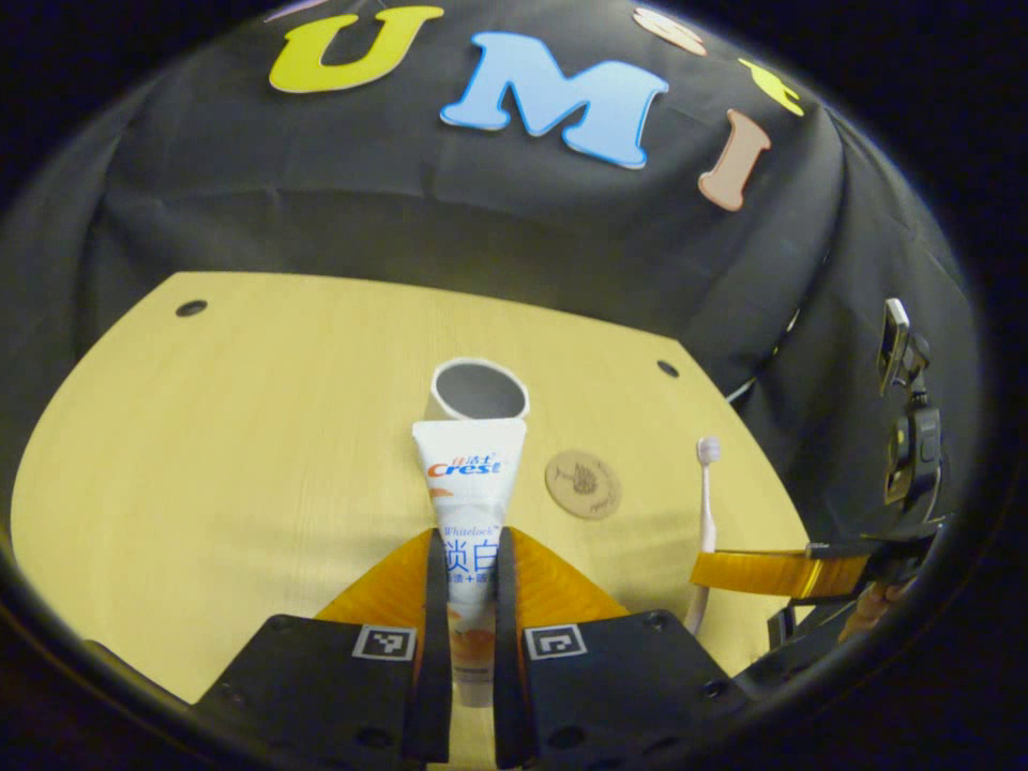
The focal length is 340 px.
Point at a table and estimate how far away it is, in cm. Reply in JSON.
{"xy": [214, 450], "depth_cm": 27.2}
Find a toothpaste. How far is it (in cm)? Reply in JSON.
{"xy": [469, 503], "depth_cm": 12.6}
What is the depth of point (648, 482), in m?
0.390
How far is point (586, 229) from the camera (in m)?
0.543
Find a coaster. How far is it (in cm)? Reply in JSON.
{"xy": [583, 484], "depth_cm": 36.0}
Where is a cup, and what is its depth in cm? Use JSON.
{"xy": [477, 389], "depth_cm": 35.0}
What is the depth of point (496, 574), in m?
0.108
